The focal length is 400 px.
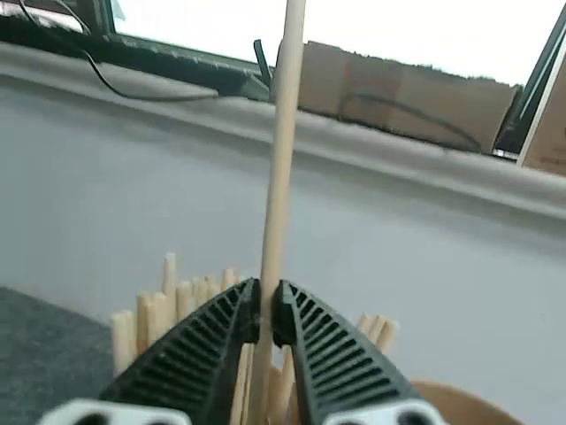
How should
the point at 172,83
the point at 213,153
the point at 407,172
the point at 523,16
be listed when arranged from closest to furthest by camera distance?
the point at 407,172
the point at 172,83
the point at 213,153
the point at 523,16

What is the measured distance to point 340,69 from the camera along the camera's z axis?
0.32 m

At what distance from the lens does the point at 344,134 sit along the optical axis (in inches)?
12.76

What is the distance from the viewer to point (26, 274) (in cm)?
46.7

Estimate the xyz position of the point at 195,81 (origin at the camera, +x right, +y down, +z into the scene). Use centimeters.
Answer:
(-8.8, -11.9, 36.0)

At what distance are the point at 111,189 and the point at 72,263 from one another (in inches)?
4.03

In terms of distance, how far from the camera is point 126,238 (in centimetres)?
43.0

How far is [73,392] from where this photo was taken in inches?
13.46

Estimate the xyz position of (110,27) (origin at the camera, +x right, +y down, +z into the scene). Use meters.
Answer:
(-0.364, -0.369, 0.795)

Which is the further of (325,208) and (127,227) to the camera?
(127,227)

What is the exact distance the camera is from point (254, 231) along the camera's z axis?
39.4 centimetres

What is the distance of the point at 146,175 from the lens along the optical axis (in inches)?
16.27

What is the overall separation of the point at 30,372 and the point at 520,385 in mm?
431

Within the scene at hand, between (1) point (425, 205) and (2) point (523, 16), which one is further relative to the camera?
(2) point (523, 16)

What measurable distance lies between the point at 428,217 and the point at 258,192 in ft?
0.52

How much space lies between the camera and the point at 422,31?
2.178 ft

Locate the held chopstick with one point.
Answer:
[283, 133]

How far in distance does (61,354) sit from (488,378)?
39.7 cm
